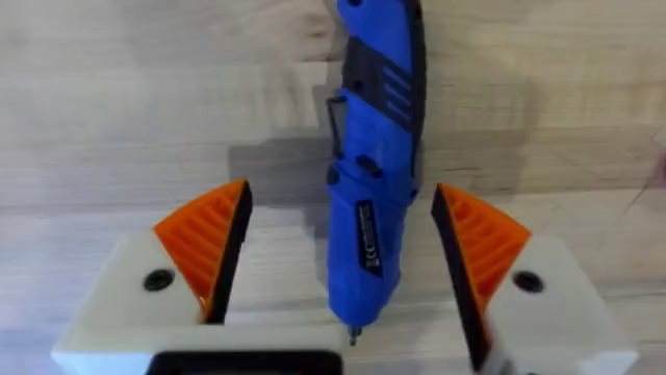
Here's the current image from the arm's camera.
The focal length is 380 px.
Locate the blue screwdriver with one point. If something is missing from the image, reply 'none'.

(375, 115)

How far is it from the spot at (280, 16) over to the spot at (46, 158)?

0.177 metres

